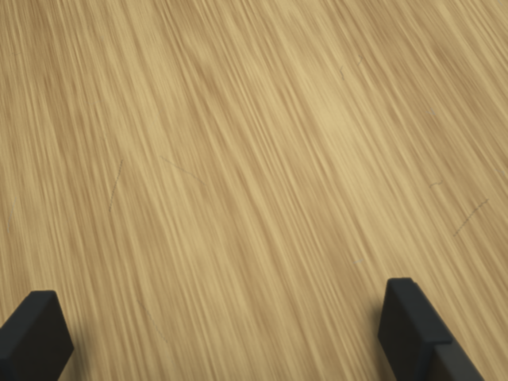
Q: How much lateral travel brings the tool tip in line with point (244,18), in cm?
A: Estimate: 0.6 cm to the right.
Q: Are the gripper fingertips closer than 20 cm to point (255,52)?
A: yes
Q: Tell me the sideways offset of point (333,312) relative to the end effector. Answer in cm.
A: Close to 3.1 cm to the right.
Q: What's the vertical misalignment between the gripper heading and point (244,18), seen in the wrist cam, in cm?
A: Move 7.0 cm up.
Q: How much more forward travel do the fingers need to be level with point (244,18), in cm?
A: Roughly 7.9 cm.
